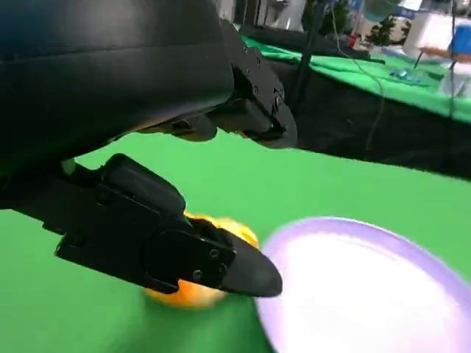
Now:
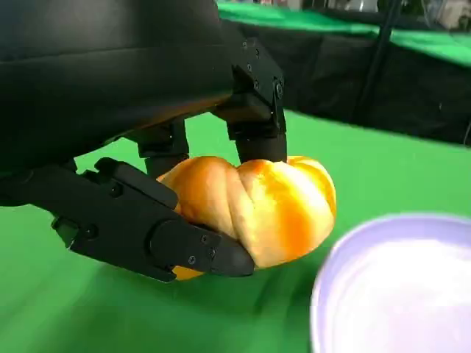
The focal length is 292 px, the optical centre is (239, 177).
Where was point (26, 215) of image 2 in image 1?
[34, 239]
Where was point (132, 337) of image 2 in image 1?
[144, 313]
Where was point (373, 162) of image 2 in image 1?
[294, 177]
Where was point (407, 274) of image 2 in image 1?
[310, 258]
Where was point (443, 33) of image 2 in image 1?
[349, 59]
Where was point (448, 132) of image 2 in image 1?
[355, 141]
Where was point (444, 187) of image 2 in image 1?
[340, 195]
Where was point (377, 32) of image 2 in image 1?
[299, 58]
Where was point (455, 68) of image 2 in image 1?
[358, 92]
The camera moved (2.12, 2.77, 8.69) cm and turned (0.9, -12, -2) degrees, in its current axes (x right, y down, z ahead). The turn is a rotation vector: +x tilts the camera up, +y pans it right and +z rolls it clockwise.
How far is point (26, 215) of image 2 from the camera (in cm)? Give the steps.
Match in image 1: (34, 239)
Lens distortion: small
Without the rotation = (34, 239) rotated by (-0.9, 12, 2) degrees = (112, 231)
Parallax in x = 112 - 26 = 86 px
Pixels from centre = 112 - 239 = -127 px
Depth = (focal length · move right - pixels from centre · move ahead) / parallax = (292 · 2.12 - (-127) · 8.69) / 86 = (619.04 - (-1103.63)) / 86 = 1722.67 / 86 = 20.0 cm
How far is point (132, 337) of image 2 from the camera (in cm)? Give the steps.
Match in image 1: (144, 313)
Lens distortion: small
Without the rotation = (144, 313) rotated by (-0.9, 12, 2) degrees = (203, 310)
Parallax in x = 203 - 132 = 71 px
Pixels from centre = 203 - 239 = -36 px
Depth = (focal length · move right - pixels from centre · move ahead) / parallax = (292 · 2.12 - (-36) · 8.69) / 71 = (619.04 - (-312.84)) / 71 = 931.88 / 71 = 13.1 cm
